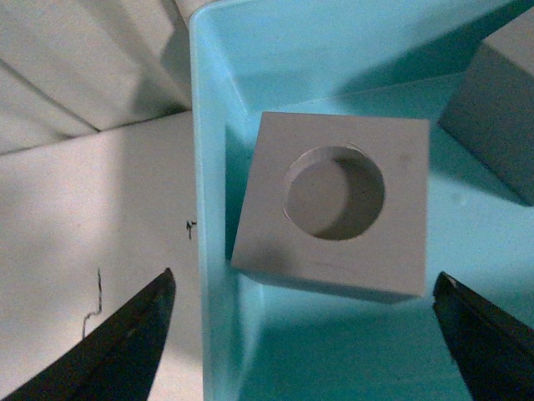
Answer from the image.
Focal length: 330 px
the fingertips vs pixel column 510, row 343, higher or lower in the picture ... Higher.
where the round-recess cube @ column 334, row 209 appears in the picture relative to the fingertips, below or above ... Above.
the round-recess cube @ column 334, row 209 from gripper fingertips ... 0.076 m.
